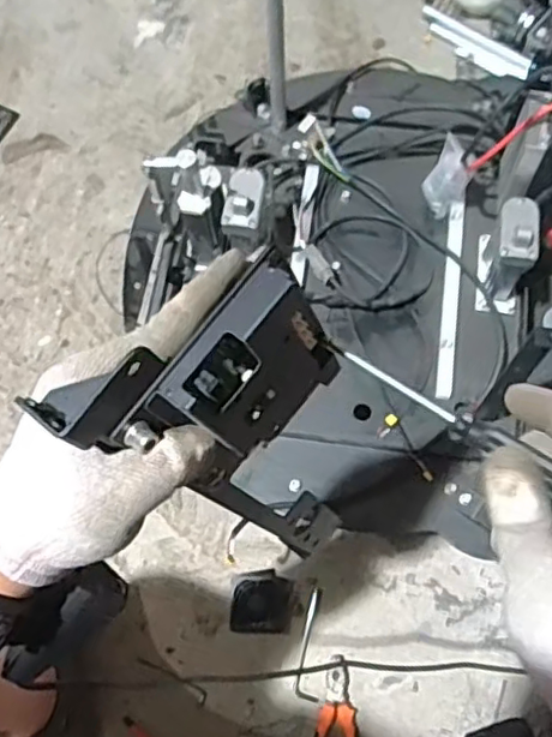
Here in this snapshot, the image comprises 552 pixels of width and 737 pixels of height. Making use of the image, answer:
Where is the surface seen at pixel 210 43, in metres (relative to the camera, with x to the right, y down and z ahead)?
(-0.106, -0.525, 1.197)

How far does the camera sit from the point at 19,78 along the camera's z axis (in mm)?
1183

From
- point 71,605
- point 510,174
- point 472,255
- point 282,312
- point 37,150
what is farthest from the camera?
point 37,150

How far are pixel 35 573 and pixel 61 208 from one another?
2.851 ft

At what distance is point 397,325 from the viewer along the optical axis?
2.742ft

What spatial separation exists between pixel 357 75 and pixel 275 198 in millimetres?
223

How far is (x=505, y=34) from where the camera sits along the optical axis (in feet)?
3.782

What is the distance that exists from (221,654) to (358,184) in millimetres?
589

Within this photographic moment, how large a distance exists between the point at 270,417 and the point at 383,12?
106.8 centimetres

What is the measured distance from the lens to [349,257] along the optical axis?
867 millimetres

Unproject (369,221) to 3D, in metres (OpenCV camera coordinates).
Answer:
(0.112, -0.177, 0.883)

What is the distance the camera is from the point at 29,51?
1.199 m

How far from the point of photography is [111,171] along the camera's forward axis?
43.90 inches

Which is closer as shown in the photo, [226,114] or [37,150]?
[226,114]

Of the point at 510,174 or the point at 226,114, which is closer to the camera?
the point at 510,174

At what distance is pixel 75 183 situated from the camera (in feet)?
3.633

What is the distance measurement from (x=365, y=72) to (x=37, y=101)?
0.525 metres

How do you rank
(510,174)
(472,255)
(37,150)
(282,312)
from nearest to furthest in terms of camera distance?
(282,312) → (510,174) → (472,255) → (37,150)

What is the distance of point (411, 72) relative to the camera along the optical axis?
0.978 metres

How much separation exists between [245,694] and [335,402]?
360 mm

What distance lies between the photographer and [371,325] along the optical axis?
2.743ft

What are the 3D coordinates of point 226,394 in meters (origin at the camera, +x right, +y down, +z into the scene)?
(-0.021, 0.011, 0.304)
